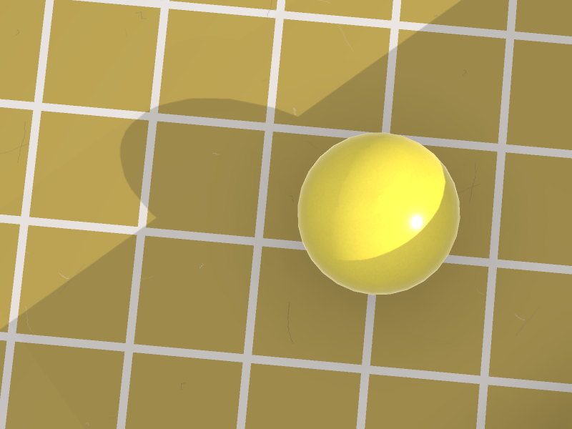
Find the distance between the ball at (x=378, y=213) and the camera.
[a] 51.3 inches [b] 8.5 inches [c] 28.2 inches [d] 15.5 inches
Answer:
[c]
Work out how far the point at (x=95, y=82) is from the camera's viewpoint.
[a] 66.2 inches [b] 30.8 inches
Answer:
[b]
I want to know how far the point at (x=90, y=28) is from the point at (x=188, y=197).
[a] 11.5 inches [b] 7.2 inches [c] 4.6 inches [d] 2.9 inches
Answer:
[d]
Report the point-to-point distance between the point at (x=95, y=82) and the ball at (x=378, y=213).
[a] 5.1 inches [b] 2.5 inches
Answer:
[a]
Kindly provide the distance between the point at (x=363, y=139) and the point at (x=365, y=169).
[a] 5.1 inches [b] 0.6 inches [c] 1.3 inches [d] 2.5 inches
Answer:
[b]
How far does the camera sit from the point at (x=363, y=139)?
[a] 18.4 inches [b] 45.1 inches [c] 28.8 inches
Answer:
[c]
